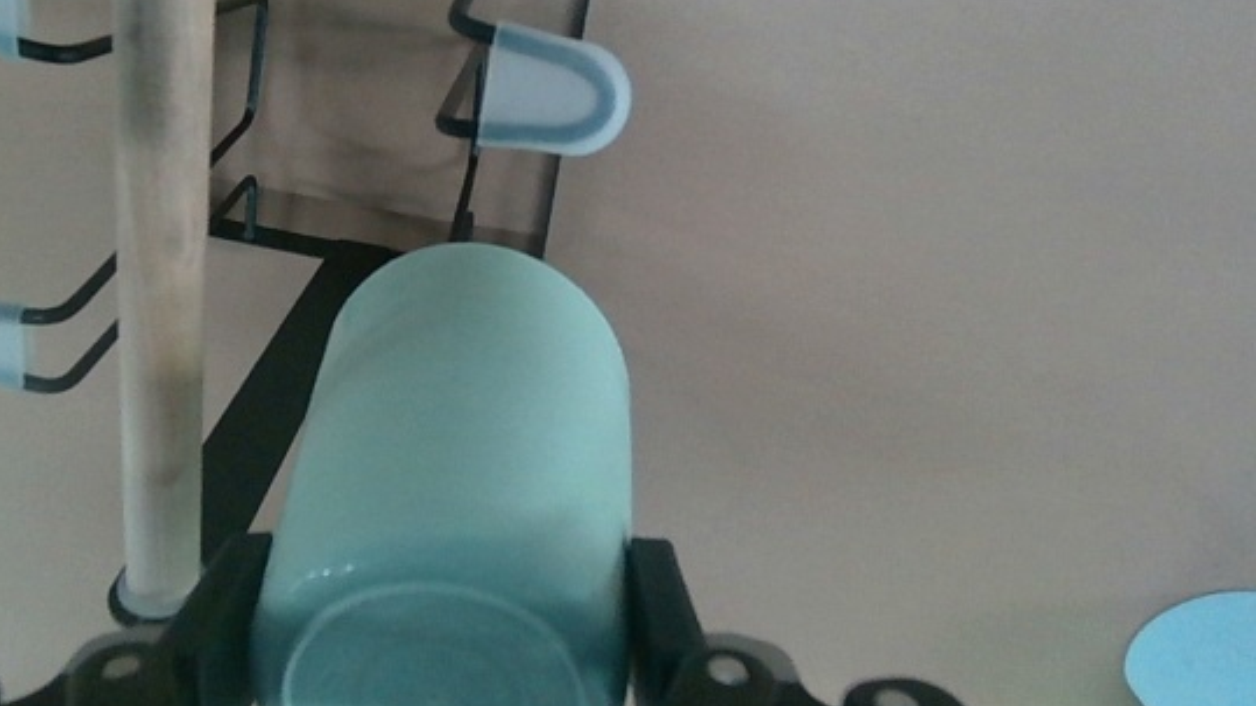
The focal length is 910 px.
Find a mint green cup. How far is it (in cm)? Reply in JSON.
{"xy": [441, 662], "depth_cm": 12.7}
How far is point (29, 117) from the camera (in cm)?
32.4
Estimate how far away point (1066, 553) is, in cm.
36.7
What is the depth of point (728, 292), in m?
0.329
